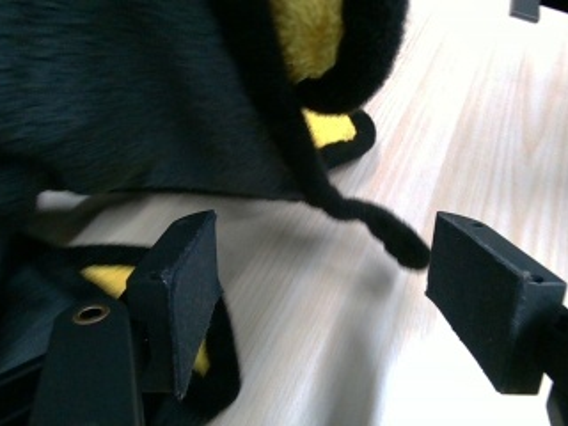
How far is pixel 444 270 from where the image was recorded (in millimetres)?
94

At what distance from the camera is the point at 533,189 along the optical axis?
0.586 feet

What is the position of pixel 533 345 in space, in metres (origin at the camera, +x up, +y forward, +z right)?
(-0.024, 0.069, 0.046)

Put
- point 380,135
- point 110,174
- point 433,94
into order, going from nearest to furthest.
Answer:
1. point 110,174
2. point 380,135
3. point 433,94

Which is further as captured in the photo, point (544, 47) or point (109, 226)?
point (544, 47)

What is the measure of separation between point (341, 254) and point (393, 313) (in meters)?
0.028

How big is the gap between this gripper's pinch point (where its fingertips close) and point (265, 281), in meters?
0.036

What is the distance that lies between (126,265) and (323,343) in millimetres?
66

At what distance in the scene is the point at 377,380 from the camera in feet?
0.393

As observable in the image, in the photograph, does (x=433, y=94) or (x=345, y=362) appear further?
(x=433, y=94)

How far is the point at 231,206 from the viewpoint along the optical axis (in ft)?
0.511

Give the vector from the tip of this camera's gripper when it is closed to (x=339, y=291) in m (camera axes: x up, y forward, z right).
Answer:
(-0.022, 0.025, 0.008)

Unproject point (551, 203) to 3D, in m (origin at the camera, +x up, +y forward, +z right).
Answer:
(0.004, 0.174, 0.123)

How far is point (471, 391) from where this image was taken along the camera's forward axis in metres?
0.121

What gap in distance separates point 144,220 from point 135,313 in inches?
3.17

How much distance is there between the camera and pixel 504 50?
25.6cm

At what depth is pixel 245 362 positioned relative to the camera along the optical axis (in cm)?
11.9

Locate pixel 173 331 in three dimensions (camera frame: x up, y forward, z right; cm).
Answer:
(-2.3, 7.4, -2.1)

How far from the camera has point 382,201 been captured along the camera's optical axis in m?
0.164

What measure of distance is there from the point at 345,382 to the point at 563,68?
0.258 m

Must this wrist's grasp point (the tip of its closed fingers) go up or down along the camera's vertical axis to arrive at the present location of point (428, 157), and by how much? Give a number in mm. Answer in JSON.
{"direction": "up", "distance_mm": 33}

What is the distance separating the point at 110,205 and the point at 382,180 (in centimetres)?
11.4

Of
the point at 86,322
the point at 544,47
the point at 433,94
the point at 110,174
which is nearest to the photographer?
the point at 86,322

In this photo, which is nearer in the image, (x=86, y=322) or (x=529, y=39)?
(x=86, y=322)

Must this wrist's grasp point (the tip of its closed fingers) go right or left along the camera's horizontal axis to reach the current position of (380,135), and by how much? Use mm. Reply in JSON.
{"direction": "right", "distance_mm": 36}

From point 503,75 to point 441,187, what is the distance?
116 millimetres

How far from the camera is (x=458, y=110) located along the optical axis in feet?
0.686
